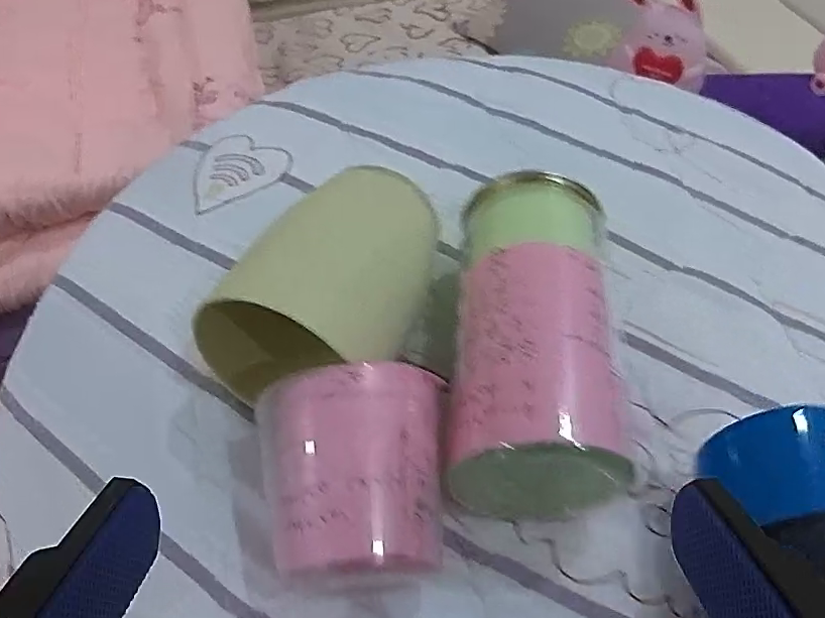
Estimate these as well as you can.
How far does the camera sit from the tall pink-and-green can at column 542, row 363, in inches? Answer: 8.0
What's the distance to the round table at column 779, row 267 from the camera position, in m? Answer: 0.315
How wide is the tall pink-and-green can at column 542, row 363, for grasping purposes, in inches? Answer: 2.3
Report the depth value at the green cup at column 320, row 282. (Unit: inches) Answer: 8.7
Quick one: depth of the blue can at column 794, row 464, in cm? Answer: 17.8
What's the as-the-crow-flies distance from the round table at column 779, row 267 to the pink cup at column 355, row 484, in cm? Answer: 27.5
